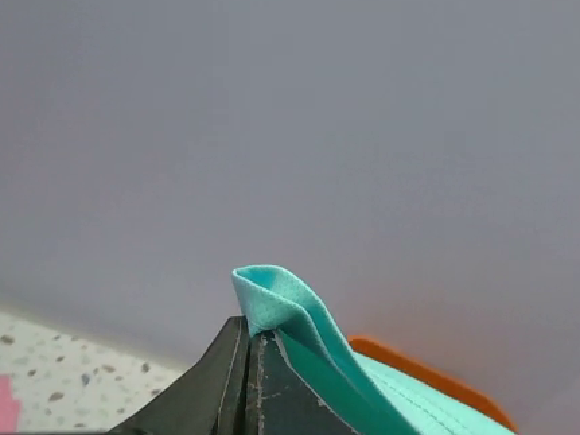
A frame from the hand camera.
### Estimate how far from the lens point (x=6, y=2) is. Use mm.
Approx. 596 mm.

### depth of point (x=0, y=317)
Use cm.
Approx. 75.3 cm.

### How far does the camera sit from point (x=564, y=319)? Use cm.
Approx. 92.8 cm.

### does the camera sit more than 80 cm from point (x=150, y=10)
No.

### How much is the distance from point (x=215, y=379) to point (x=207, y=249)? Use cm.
Approx. 69.6 cm.

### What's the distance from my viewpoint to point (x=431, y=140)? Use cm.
Approx. 73.3 cm.

